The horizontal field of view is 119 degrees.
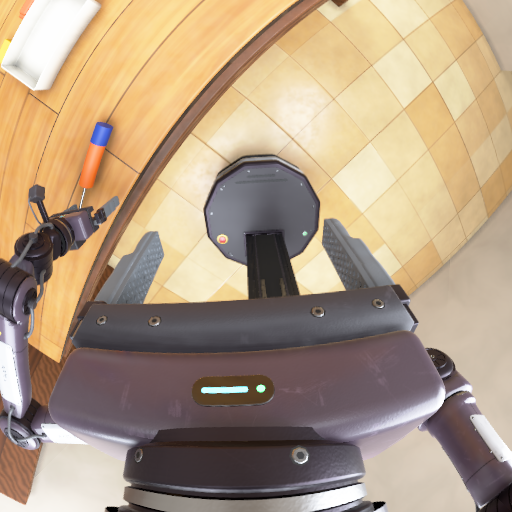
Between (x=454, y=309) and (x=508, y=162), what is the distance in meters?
1.288

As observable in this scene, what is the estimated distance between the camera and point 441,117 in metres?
1.004

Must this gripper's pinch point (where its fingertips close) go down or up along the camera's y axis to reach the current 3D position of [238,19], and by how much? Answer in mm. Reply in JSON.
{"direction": "up", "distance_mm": 420}

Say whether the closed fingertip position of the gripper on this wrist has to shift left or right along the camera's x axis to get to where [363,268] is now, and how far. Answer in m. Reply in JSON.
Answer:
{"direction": "right", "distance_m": 0.061}

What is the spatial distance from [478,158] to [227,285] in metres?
1.993

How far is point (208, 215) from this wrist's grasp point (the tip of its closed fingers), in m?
0.904

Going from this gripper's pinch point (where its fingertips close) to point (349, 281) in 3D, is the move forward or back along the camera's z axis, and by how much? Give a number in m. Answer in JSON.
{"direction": "back", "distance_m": 0.042}

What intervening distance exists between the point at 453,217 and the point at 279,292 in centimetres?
154.8

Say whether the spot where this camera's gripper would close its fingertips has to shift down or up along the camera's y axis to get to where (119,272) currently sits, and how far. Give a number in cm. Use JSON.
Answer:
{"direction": "down", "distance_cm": 2.2}

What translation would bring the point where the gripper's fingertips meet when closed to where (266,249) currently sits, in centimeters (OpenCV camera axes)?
(5.1, -1.3, 80.3)

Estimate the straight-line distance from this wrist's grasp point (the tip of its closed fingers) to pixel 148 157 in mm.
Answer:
396

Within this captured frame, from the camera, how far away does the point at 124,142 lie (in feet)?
1.370

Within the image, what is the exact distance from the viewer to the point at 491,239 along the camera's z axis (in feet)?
4.262

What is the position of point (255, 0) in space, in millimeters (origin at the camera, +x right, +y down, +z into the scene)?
(-1, -472, 279)

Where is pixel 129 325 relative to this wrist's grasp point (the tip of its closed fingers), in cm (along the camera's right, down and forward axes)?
(-3.0, 3.5, -9.4)

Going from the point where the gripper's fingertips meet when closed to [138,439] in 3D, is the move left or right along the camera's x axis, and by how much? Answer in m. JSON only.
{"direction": "left", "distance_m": 0.017}

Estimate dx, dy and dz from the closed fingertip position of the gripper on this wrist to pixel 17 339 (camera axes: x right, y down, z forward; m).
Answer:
(-0.319, 0.128, 0.049)

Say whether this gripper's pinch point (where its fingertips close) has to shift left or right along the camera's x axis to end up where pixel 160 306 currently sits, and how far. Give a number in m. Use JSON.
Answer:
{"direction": "left", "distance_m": 0.022}

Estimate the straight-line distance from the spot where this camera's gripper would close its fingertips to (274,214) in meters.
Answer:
0.901

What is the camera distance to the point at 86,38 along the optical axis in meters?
0.275
